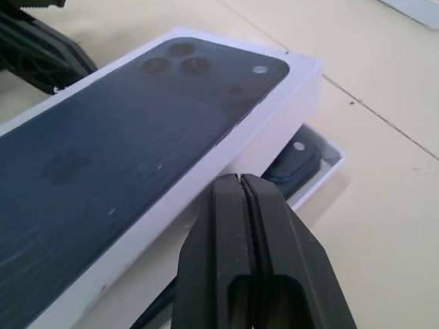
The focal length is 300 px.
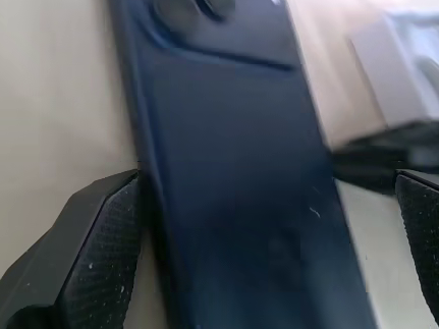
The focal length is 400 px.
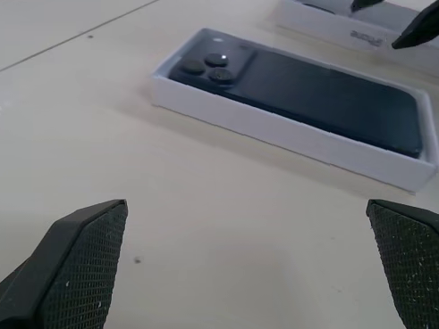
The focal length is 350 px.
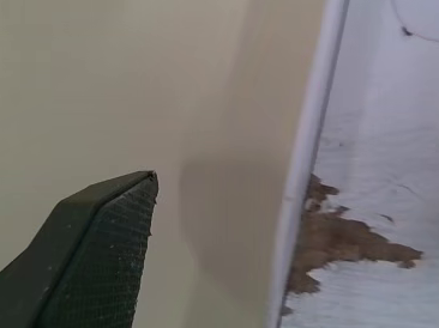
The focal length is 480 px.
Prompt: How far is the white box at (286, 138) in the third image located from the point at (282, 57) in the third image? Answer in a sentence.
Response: As the crow flies, the white box at (286, 138) in the third image to the point at (282, 57) in the third image is 3.0 in.

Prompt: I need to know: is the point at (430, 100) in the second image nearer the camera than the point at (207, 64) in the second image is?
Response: No.

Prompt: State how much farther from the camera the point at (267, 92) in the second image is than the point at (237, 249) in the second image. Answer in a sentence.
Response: Along the optical axis, the point at (267, 92) in the second image is offset behind the point at (237, 249) in the second image by 1.2 in.

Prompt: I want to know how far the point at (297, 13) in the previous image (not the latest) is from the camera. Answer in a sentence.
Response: In camera coordinates, the point at (297, 13) in the previous image (not the latest) has a depth of 13.6 in.

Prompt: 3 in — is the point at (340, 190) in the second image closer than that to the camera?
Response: No.

